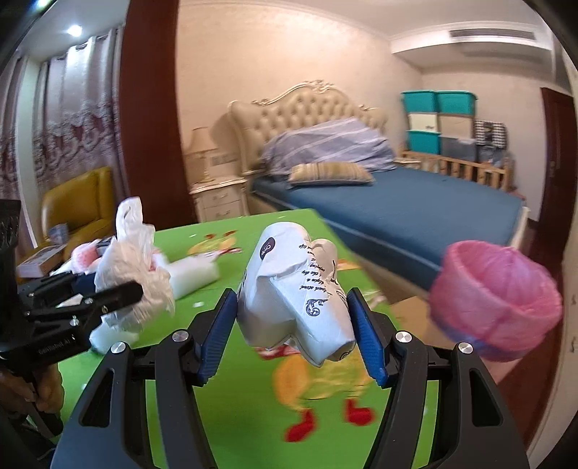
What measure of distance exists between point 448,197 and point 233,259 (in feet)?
4.14

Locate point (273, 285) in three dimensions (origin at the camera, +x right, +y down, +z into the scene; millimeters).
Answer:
(-8, 22, 102)

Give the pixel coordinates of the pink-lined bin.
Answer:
(495, 299)

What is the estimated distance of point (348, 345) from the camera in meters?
0.09

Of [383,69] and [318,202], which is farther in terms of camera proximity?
[383,69]

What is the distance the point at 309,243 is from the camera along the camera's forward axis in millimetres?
112

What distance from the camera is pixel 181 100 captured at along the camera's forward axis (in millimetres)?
1592

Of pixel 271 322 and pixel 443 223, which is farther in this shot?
pixel 443 223

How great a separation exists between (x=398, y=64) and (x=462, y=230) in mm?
3531

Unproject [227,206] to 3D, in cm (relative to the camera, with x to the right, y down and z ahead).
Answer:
(-52.3, -26.3, 176.1)

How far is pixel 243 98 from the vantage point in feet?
6.02

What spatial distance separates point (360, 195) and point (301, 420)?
1140 millimetres

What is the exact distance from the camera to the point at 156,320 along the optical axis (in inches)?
9.49

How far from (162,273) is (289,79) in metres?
2.49

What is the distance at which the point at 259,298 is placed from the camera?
0.10 metres

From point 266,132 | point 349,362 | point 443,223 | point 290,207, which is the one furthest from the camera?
point 266,132

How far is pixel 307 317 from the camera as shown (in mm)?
88

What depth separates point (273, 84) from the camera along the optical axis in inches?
75.03
